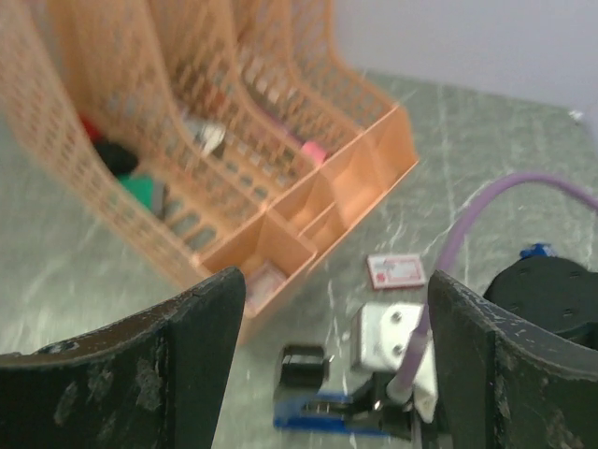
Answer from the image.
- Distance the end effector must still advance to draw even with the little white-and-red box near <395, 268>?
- 18.2 centimeters
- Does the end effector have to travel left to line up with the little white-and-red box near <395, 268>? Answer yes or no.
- no
